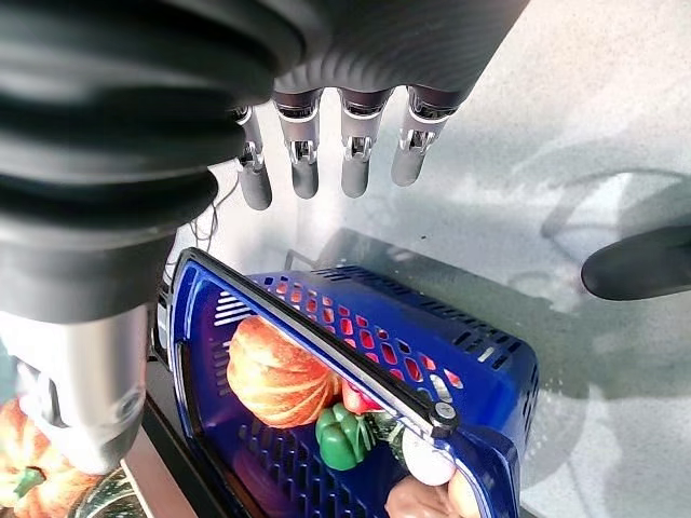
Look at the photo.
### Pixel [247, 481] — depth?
48.2 cm or so.

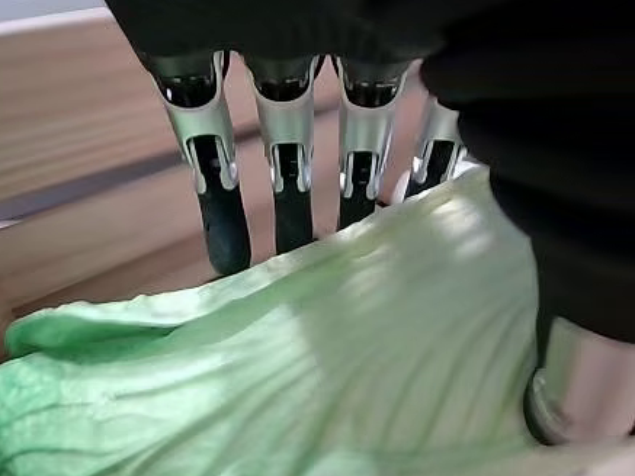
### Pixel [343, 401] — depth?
12.7 cm or so.

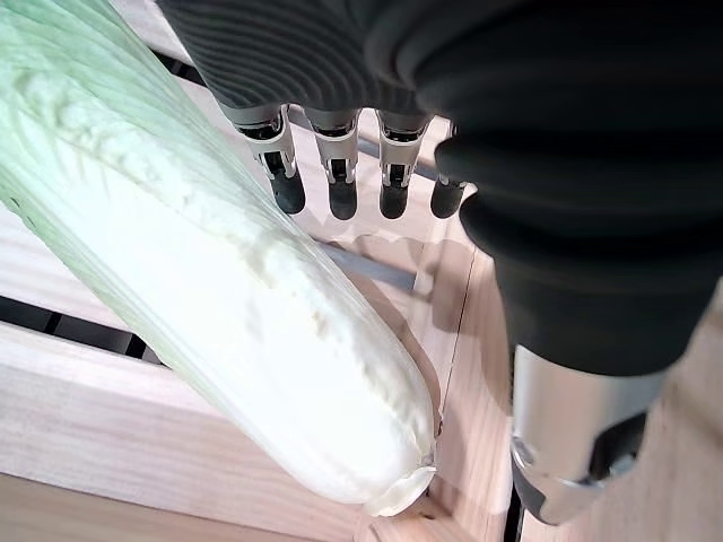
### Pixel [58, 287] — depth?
18.2 cm or so.

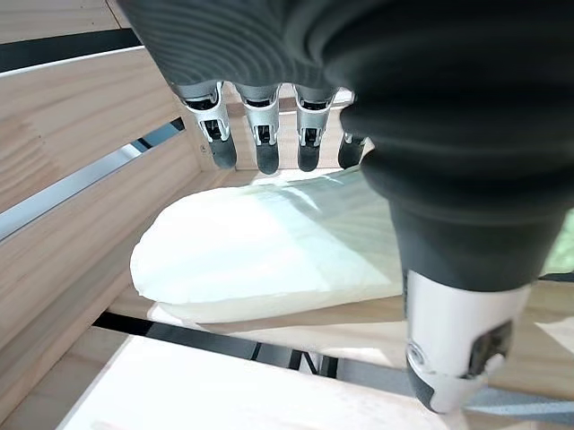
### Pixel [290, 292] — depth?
12.6 cm or so.

